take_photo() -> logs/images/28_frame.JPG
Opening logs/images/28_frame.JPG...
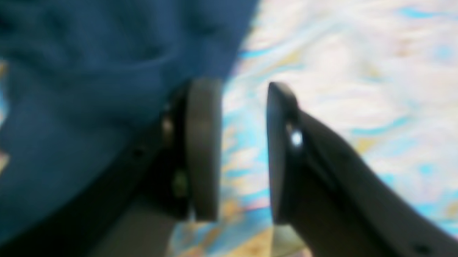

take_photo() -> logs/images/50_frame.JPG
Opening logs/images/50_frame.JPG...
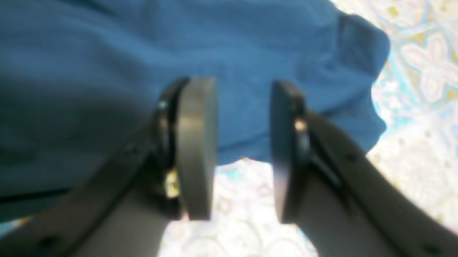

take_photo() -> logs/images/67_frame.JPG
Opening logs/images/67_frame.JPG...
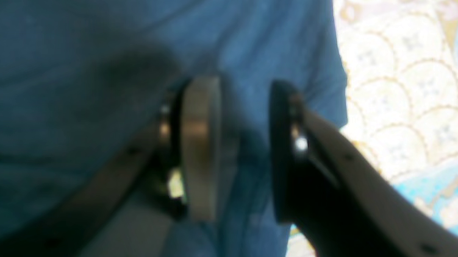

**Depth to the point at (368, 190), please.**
6.9 centimeters

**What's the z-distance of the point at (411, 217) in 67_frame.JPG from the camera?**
6.2 centimeters

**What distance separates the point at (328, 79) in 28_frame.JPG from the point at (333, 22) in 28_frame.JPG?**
3.9 centimeters

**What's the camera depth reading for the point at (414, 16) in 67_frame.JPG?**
19.0 centimeters

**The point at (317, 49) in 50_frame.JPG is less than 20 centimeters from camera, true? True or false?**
False

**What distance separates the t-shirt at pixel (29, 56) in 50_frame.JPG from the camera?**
24.4 centimeters

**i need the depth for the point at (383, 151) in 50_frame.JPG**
30.0 centimeters

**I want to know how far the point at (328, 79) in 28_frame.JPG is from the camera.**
21.0 centimeters

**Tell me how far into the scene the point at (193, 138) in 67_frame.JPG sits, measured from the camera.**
9.0 centimeters

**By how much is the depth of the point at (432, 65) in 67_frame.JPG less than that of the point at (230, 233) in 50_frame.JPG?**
6.0 centimeters

